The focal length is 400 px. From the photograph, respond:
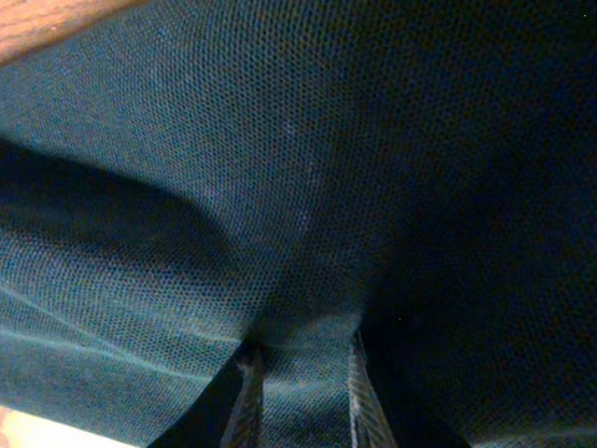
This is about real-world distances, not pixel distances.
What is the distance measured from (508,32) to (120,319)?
0.11 meters

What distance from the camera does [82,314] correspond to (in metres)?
0.11

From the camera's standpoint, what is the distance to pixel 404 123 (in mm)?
78

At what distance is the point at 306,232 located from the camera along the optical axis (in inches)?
3.50

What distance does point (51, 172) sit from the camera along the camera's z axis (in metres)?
0.11

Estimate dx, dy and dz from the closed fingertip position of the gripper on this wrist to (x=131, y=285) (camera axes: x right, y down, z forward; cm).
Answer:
(-4.2, -1.9, 0.6)

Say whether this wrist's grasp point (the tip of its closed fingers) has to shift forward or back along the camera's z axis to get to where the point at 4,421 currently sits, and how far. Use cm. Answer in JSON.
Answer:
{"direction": "forward", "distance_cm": 9.7}

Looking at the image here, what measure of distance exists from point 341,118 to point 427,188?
0.02m

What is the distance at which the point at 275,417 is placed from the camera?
116 millimetres

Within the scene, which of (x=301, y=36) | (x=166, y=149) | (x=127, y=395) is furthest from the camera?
(x=127, y=395)

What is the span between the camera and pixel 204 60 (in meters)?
0.08

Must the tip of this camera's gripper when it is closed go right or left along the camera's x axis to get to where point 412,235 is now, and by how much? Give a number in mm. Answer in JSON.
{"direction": "right", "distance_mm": 24}

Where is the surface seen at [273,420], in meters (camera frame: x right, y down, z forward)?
(-0.007, 0.057, 0.116)

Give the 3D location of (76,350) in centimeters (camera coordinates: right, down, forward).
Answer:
(-7.6, 4.3, 13.9)

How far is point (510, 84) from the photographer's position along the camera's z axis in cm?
7.1

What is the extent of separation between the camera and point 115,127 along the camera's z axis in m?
0.10

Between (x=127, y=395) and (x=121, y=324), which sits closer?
(x=121, y=324)

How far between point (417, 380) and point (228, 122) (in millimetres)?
73

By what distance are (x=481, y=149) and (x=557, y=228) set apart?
22 mm

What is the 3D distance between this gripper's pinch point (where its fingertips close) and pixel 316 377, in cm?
1.4

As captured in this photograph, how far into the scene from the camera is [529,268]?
3.24 inches

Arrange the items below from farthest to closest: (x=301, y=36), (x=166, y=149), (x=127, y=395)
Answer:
(x=127, y=395), (x=166, y=149), (x=301, y=36)

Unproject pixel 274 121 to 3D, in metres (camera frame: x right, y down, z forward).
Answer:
(-0.005, -0.021, 0.083)

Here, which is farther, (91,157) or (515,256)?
(91,157)

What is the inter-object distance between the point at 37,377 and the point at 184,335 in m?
0.09

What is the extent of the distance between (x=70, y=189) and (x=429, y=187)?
0.09m
